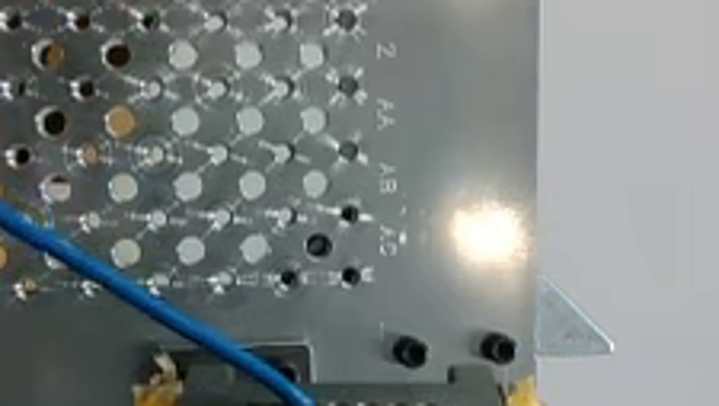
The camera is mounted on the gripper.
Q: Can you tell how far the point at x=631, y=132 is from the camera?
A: Roughly 13.5 inches from the viewpoint.
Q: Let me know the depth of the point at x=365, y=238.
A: That's 12.1 inches.
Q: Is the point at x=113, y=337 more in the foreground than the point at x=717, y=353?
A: yes
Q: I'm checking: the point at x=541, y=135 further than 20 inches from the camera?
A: no
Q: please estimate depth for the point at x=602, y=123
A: About 13.4 inches.
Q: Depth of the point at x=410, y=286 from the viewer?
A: Somewhere near 12.2 inches.
